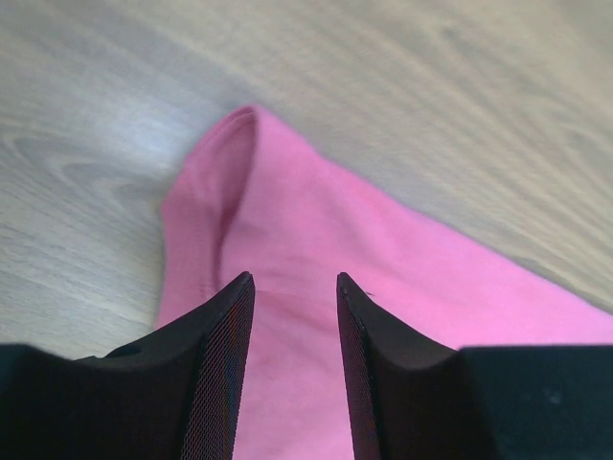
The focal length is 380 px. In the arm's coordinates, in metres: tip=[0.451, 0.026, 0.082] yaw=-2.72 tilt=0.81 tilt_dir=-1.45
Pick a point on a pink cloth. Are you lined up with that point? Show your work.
Pink cloth: pixel (256, 203)
Going straight down, the gripper lands at: (265, 257)
Offset right in the picture: about -0.004 m
Offset up in the picture: about 0.029 m
Picture right, in the arm's axes = (cos(yaw), sin(yaw)) = (cos(-2.72), sin(-2.72)) = (-0.912, -0.409)
Picture up, in the arm's axes = (-sin(yaw), cos(yaw)) = (0.409, -0.912)
Move = offset right * picture right + offset up * picture up = -0.004 * (-0.912, -0.409) + 0.029 * (0.409, -0.912) = (0.016, -0.025) m
New position = tip + move = (0.451, 0.026) + (0.016, -0.025) = (0.467, 0.001) m
Length of the move = sqrt(0.016^2 + (-0.025)^2) = 0.030 m
Lined up (within 0.02 m)? 0.030 >= 0.02, so no
